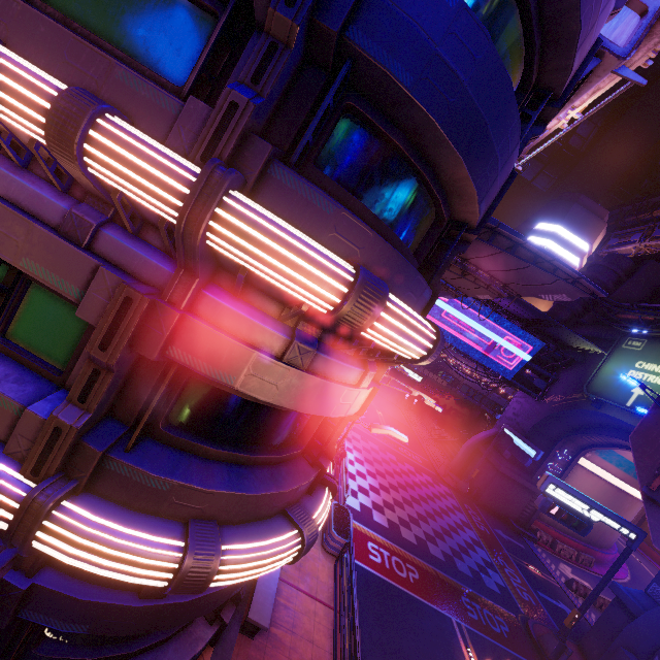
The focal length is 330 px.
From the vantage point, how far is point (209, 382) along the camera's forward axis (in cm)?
523

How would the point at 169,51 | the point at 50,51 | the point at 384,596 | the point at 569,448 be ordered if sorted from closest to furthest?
the point at 50,51 < the point at 169,51 < the point at 384,596 < the point at 569,448

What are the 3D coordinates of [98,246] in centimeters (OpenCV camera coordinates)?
(-330, -118, 470)

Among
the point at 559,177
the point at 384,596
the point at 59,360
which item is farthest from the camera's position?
the point at 559,177

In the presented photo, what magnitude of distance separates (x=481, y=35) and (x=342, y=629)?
592 inches

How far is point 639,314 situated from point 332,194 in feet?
94.4

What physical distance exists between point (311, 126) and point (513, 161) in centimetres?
415

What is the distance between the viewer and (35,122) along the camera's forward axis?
3801 millimetres

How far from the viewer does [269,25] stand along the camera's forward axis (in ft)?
12.9

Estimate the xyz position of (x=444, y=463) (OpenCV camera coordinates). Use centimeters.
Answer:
(1220, 1416, 3500)

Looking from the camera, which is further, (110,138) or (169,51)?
(169,51)

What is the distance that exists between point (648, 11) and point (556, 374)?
2809cm

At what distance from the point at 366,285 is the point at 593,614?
32.1 meters

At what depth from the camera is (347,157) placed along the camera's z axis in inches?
201

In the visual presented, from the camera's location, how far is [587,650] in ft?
55.6

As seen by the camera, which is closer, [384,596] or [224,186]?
[224,186]

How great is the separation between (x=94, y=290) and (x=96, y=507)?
9.97ft

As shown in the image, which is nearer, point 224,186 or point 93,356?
point 224,186

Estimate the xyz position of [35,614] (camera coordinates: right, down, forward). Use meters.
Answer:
(-4.47, 4.32, 5.02)

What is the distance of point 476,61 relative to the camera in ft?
14.9

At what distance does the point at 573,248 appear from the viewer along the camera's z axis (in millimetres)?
51000

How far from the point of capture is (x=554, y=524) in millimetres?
31141

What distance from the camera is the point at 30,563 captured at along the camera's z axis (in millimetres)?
4941
